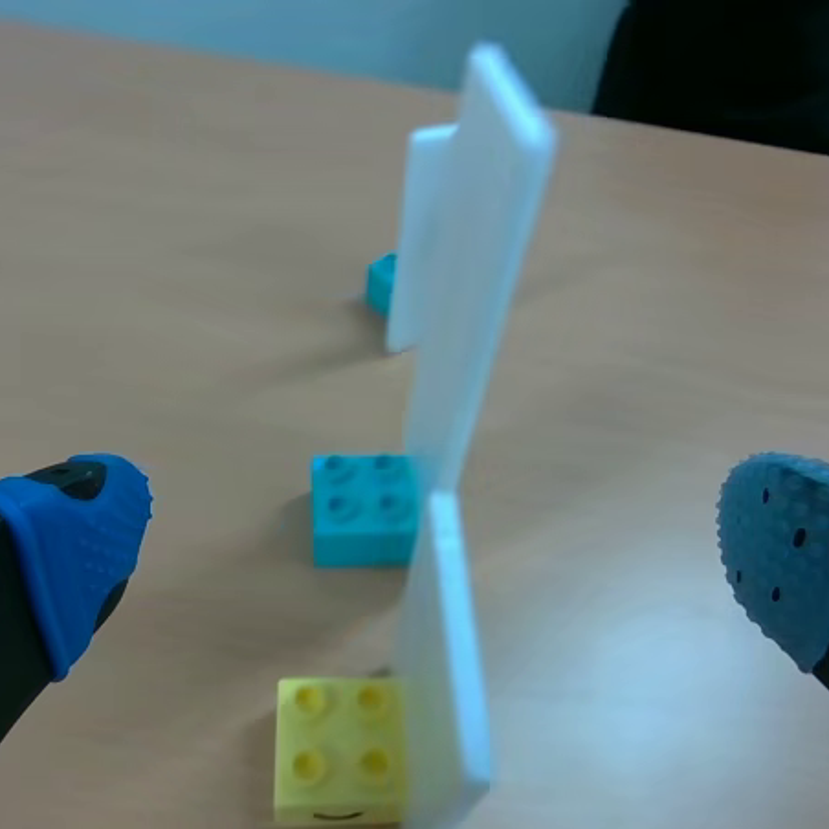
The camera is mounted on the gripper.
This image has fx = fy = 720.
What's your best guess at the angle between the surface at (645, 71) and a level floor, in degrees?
~88°.
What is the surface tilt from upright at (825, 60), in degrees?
~14°.
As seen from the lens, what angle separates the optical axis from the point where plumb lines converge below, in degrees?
~44°.
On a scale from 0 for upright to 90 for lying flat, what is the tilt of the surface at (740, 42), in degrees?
~3°.
